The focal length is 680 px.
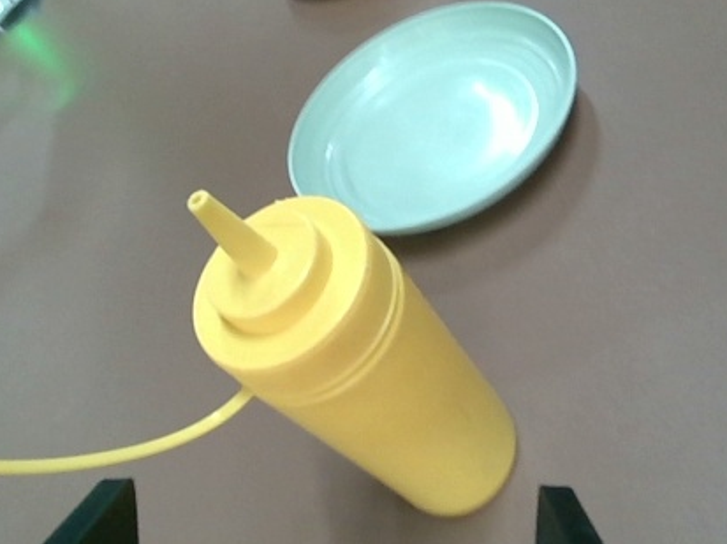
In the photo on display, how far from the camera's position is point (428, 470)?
26.1 centimetres

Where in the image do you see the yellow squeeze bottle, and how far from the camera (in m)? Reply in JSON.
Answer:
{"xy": [358, 363], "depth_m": 0.198}

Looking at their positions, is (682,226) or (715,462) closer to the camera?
(715,462)

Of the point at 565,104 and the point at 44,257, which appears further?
the point at 44,257

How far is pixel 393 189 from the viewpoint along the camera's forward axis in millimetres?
440

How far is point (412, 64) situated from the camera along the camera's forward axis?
0.495 meters

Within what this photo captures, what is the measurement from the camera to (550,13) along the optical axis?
473 mm

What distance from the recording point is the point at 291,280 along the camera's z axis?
189mm

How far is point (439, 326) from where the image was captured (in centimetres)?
24.0

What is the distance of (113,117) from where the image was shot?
678 millimetres

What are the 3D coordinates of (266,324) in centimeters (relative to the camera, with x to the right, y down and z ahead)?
(-2.6, 1.4, 19.0)

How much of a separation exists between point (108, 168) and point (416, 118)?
31.3 cm

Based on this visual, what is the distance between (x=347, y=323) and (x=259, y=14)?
553 millimetres

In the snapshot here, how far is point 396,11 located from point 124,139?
0.924 ft

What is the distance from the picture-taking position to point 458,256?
39.1 cm

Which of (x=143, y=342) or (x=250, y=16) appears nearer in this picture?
(x=143, y=342)

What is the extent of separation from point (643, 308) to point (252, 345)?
20.9 centimetres

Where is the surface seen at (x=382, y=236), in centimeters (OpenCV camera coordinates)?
(1.2, -2.2, 42.8)
